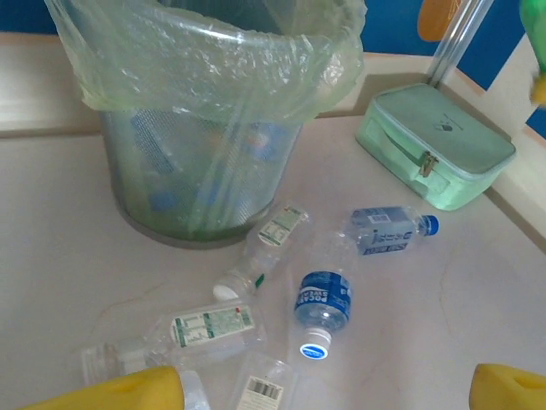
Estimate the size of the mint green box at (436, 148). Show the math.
Physical size ≈ 26.1 cm
Endpoints: (372, 102), (488, 186)
Size in the image = sqrt((488 - 372)^2 + (186 - 102)^2) = 143 px
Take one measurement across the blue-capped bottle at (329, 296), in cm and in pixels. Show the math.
Physical size ≈ 6.1 cm
Endpoints: (298, 293), (351, 298)
Size in the image = sqrt((351 - 298)^2 + (298 - 293)^2) = 53 px
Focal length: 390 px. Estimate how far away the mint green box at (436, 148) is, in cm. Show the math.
Distance = focal length * physical size / size in the image = 390 * 26.1 / 143 = 71.2 cm
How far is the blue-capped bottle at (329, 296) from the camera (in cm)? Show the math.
Distance = focal length * physical size / size in the image = 390 * 6.1 / 53 = 44.9 cm
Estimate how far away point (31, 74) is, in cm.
50.8
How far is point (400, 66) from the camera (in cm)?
84.2
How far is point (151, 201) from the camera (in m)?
0.44
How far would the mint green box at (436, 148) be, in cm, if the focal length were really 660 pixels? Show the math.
Distance = focal length * physical size / size in the image = 660 * 26.1 / 143 = 120.5 cm
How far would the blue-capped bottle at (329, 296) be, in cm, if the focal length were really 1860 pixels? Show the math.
Distance = focal length * physical size / size in the image = 1860 * 6.1 / 53 = 214.1 cm
